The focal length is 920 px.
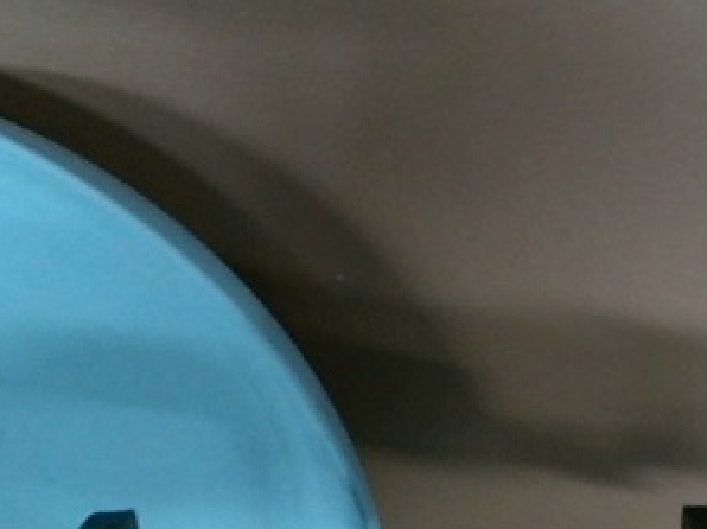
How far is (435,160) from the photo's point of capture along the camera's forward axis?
15.7 cm

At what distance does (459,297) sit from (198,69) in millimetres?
61

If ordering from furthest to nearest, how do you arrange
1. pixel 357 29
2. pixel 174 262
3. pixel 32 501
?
pixel 32 501
pixel 174 262
pixel 357 29

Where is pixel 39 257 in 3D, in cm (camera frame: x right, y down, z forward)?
(-5.7, -0.2, 17.7)

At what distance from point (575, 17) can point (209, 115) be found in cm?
6.5

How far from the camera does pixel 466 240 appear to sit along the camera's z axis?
0.531 ft

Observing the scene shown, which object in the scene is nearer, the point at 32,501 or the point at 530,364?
the point at 530,364

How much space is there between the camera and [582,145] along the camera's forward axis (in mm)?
150

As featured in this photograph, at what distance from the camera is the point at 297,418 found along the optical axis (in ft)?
0.583

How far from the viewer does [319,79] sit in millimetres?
155

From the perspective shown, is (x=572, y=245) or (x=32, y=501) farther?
(x=32, y=501)

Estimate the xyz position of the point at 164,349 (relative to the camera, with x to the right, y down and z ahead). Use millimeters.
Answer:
(-35, 16, 180)

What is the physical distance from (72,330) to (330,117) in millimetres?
66

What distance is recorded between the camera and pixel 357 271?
16.9cm

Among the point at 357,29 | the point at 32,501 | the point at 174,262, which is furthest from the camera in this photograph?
the point at 32,501

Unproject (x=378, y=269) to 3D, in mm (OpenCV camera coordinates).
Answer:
(5, 1, 168)

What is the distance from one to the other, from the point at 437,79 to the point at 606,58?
28 millimetres

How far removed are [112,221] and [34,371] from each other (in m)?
0.039

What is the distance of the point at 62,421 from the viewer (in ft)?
0.633

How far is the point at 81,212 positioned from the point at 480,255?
0.234 ft

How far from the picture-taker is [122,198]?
0.519 feet

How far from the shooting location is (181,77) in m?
0.160

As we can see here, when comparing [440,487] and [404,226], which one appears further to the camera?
[440,487]
